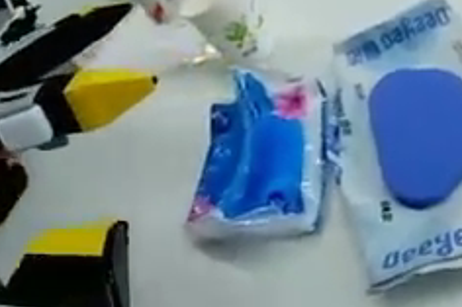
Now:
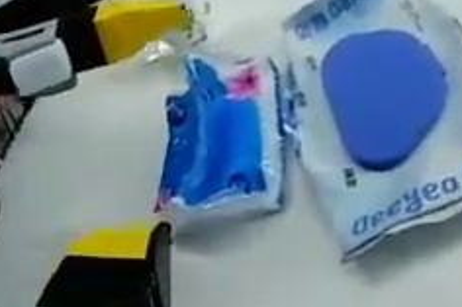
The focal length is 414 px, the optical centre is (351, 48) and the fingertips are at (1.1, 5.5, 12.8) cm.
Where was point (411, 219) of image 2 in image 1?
[440, 262]
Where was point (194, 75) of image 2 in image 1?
[243, 89]
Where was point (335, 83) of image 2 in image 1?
[381, 115]
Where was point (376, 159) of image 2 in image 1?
[414, 197]
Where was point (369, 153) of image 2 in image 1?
[407, 190]
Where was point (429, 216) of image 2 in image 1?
[458, 260]
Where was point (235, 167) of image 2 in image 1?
[275, 185]
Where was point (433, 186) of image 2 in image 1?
out of view
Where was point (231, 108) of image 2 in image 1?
[277, 126]
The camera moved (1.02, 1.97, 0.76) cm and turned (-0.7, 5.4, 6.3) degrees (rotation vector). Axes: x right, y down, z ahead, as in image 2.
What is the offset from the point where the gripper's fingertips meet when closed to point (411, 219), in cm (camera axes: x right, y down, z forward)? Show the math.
In image 1: (440, 262)
Lens distortion: too large to triangulate
Depth: about 17.8 cm
Right of the camera: about 2.7 cm
Down from the camera: about 7.9 cm
Offset = (right, down, depth) - fingertips = (2.7, 7.9, 17.8) - (1.1, 5.5, 12.8) = (1.6, 2.4, 5.0) cm
Between the fingers? no
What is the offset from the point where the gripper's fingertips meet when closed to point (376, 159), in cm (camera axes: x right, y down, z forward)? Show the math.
In image 1: (414, 197)
Lens distortion: too large to triangulate
Depth: about 22.4 cm
Right of the camera: about 1.4 cm
Down from the camera: about 6.2 cm
Offset = (right, down, depth) - fingertips = (1.4, 6.2, 22.4) - (1.1, 5.5, 12.8) = (0.3, 0.7, 9.6) cm
Between the fingers? no
